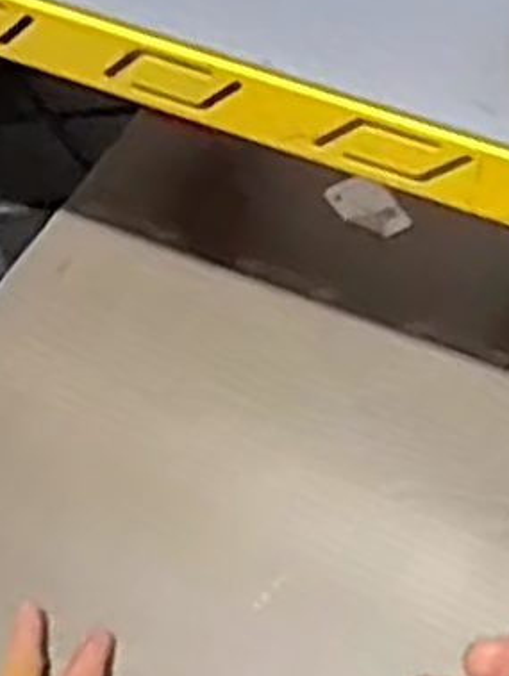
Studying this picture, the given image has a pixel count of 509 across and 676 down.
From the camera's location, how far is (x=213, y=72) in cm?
58.5

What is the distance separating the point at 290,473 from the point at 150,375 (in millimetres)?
116

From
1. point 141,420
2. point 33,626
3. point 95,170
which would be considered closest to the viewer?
point 33,626

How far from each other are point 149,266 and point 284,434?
0.530 feet

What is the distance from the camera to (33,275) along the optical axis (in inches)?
32.49

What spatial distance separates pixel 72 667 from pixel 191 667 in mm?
68

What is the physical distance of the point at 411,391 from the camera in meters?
0.717

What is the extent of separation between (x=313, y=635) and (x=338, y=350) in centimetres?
17.8

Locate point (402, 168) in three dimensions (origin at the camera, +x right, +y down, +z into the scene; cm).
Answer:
(7.1, -8.2, 56.8)

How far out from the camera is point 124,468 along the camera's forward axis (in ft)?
2.449

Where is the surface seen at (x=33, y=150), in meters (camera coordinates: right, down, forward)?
(-0.195, -0.167, 1.080)

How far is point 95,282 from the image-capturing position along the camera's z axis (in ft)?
2.678

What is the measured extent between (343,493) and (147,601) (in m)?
0.128

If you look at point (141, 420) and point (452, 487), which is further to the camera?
point (141, 420)

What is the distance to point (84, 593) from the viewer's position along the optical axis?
71.1 centimetres

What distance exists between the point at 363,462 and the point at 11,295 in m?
0.272

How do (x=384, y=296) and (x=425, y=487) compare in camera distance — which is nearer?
(x=425, y=487)

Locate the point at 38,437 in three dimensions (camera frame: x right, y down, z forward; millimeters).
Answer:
(-132, 61, 761)

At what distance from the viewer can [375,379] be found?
73.2cm

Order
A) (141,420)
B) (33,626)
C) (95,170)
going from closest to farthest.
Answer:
(33,626) → (141,420) → (95,170)

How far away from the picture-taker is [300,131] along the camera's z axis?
582 millimetres

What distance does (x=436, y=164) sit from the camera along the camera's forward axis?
55.6 centimetres
